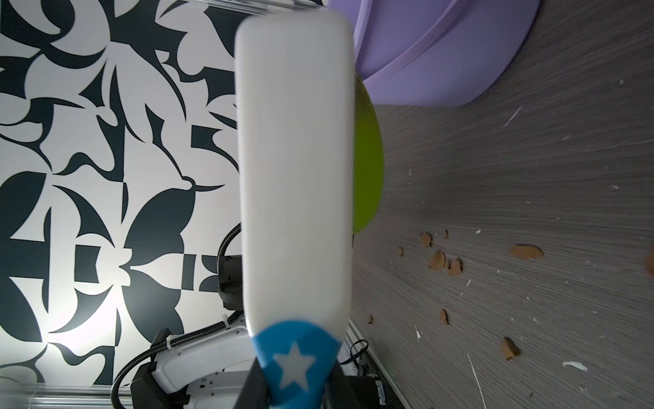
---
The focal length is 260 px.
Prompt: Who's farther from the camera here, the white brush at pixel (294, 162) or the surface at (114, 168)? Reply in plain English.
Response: The surface at (114, 168), by depth.

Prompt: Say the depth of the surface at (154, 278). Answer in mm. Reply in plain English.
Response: It's roughly 656 millimeters from the lens.

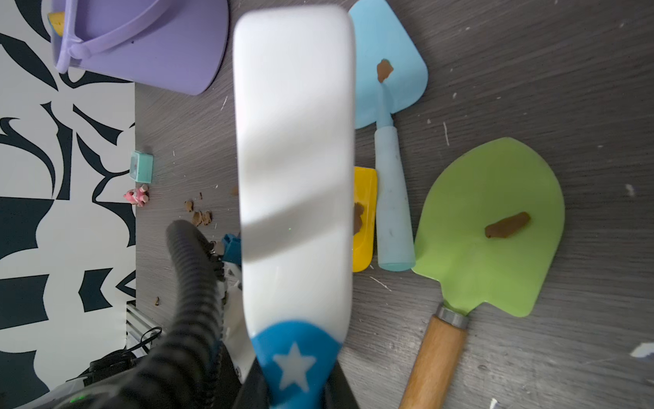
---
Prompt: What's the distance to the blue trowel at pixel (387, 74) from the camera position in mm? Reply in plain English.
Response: Roughly 218 millimeters from the viewpoint.

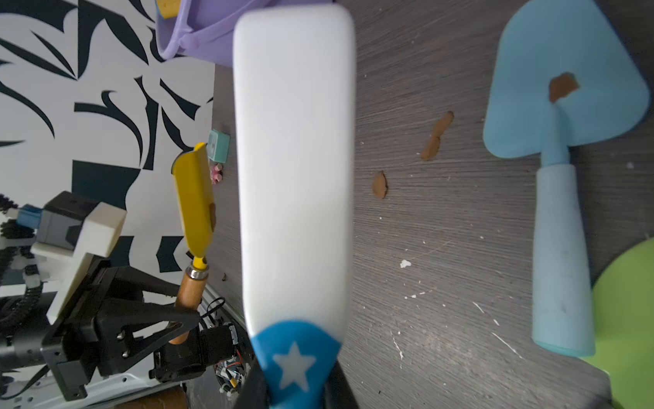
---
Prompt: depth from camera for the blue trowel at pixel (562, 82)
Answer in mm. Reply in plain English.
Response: Depth: 183 millimeters.

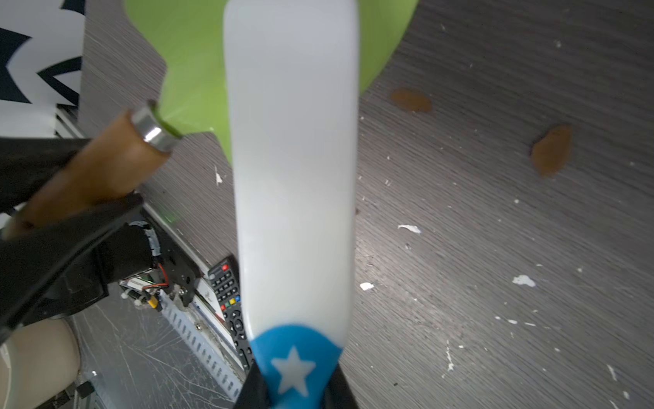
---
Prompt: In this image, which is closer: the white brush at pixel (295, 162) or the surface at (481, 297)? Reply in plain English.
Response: Looks like the white brush at pixel (295, 162).

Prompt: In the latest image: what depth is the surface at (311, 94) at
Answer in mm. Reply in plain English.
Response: It's roughly 61 millimeters from the lens.

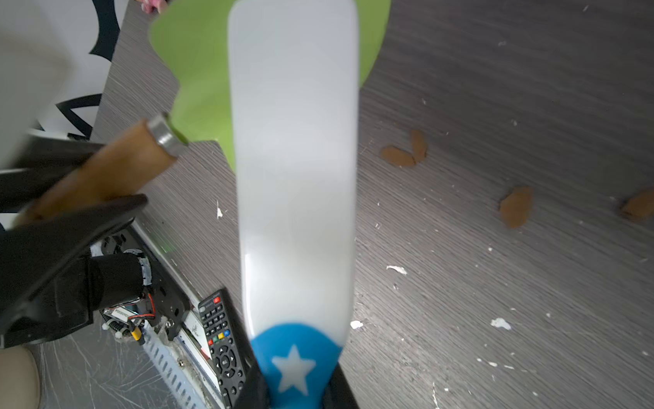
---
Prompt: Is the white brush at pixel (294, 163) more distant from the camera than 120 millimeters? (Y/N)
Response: N

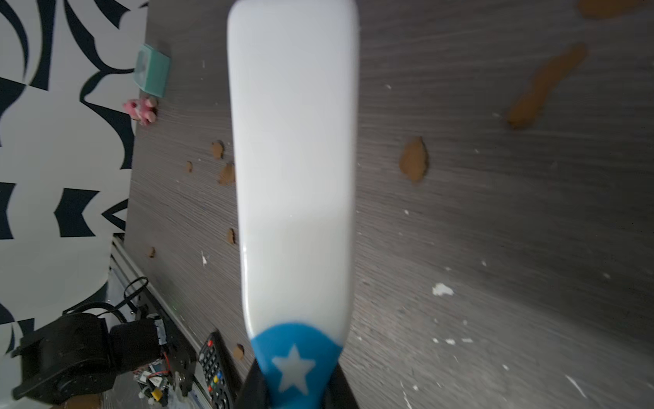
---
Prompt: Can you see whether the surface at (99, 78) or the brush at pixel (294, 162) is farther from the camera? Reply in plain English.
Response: Looks like the surface at (99, 78).

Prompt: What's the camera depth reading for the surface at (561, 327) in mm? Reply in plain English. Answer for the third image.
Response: Maybe 157 millimeters.

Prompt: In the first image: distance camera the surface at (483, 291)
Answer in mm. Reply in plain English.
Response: Roughly 301 millimeters.

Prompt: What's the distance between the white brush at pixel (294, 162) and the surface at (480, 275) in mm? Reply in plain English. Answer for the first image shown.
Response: It's about 311 millimeters.

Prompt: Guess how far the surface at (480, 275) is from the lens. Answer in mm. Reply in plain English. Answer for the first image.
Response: Estimated at 308 millimeters.

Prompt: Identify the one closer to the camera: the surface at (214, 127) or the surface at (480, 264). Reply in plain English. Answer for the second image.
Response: The surface at (480, 264) is nearer.

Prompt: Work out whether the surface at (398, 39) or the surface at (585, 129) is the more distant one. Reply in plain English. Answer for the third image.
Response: Farther: the surface at (398, 39)

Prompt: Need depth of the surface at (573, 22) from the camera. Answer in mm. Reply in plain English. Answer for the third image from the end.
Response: About 159 millimeters from the camera.

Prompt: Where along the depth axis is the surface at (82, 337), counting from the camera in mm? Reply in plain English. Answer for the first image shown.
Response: Maybe 621 millimeters.

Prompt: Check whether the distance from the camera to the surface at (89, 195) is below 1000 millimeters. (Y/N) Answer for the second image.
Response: Y

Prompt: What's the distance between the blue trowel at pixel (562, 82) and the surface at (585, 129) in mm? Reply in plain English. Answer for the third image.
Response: They're about 31 millimeters apart.

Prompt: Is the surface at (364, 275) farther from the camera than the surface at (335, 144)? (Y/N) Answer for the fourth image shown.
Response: Y

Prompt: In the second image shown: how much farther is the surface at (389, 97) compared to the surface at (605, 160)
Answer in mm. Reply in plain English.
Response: It's 65 millimeters deeper.

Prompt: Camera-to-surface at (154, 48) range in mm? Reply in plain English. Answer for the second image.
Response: 300 millimeters or so.

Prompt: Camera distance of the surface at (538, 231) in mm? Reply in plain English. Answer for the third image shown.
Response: I'd say 175 millimeters.

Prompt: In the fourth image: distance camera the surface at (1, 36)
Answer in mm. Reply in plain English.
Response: Close to 316 millimeters.

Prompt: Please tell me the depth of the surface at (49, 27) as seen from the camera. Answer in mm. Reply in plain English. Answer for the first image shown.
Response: It's about 585 millimeters away.

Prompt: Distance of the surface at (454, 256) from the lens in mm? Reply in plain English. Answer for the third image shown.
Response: The camera is 226 millimeters from the surface at (454, 256).

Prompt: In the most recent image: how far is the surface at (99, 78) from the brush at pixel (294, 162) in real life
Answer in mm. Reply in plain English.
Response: ~608 millimeters

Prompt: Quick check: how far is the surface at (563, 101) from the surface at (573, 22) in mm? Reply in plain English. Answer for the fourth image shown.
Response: They're about 37 millimeters apart.

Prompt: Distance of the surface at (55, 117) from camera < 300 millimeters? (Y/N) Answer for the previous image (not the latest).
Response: N

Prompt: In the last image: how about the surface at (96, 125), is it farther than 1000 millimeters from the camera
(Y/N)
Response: N

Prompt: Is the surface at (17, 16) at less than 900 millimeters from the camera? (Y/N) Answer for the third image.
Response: Y

